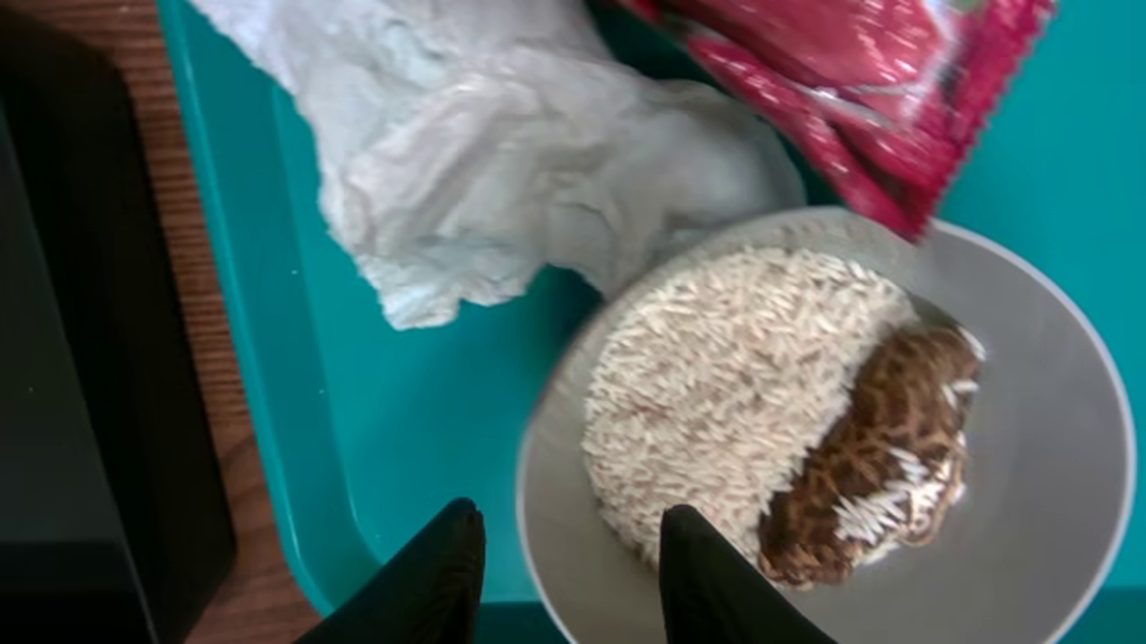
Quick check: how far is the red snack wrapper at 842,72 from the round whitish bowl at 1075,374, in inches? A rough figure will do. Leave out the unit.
3

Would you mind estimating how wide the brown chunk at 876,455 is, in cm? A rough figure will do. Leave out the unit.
3

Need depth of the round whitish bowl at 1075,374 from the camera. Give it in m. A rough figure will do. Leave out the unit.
0.12

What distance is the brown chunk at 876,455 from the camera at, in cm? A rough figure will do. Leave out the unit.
13

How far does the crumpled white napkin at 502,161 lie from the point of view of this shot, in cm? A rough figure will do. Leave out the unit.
13

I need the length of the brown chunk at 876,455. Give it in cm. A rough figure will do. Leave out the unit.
7

